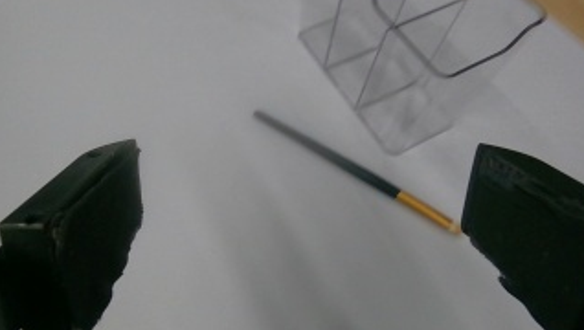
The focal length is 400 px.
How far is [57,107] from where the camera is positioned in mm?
268

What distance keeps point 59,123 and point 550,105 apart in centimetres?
35.5

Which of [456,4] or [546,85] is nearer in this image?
[456,4]

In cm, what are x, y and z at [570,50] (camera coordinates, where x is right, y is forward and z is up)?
(22.5, 33.5, 9.4)

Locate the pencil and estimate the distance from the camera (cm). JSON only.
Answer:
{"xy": [355, 173], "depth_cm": 26.5}

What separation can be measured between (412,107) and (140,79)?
190 millimetres

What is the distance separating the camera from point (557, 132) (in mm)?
298

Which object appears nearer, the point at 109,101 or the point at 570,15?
the point at 109,101

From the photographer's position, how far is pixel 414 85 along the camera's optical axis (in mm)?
217

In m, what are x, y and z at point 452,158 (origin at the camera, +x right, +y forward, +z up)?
(0.109, 0.280, 0.005)

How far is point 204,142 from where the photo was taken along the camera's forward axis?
0.879 ft

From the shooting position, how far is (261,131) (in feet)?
0.91

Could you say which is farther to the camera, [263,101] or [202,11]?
[202,11]

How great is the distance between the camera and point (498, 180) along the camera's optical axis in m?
0.08

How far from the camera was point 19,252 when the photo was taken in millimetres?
60

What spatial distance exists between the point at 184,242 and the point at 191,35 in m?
0.17

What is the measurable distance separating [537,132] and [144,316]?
11.34 inches

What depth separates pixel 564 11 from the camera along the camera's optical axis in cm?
37.4
